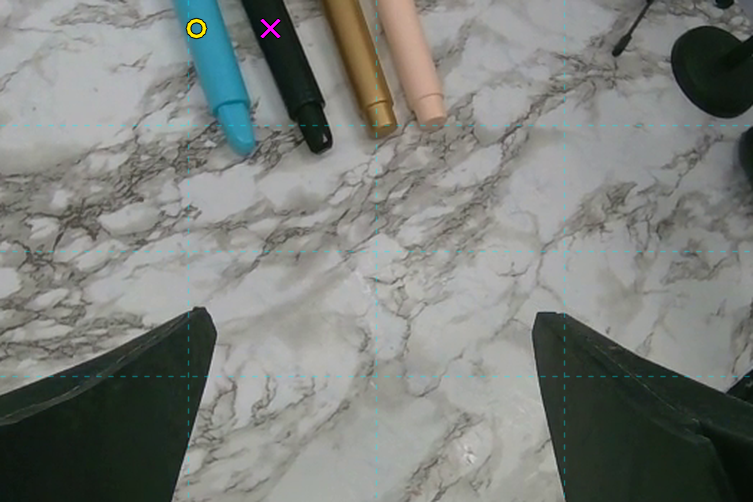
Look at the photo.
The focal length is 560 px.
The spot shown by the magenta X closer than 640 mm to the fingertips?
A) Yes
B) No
A) Yes
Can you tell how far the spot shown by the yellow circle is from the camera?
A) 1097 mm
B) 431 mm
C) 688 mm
B) 431 mm
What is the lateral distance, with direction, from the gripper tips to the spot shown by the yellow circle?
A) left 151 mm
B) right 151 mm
A) left 151 mm
